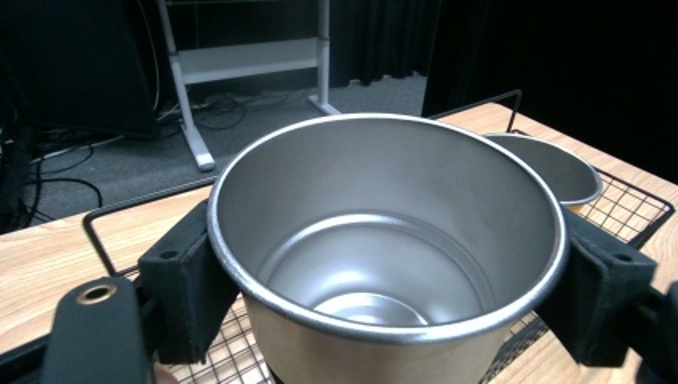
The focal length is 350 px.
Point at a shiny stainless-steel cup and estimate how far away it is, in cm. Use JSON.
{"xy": [387, 226], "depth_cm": 12.4}
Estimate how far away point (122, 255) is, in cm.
29.9
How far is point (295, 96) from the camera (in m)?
2.070
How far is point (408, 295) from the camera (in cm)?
13.0
